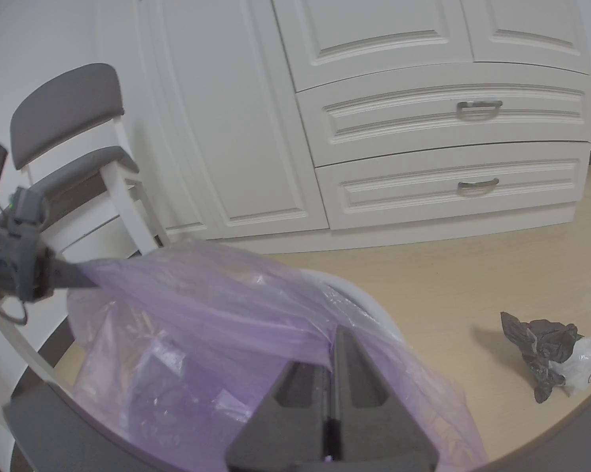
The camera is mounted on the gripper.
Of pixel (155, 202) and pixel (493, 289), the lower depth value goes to pixel (493, 289).
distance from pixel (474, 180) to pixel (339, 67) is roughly 40.6cm
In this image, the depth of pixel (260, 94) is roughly 42.6cm.
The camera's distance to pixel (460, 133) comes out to 32.2cm.
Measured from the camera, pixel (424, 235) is 49.3cm away.
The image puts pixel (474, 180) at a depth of 36.2cm.
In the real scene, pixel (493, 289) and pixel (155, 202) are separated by 112.9cm, point to point.
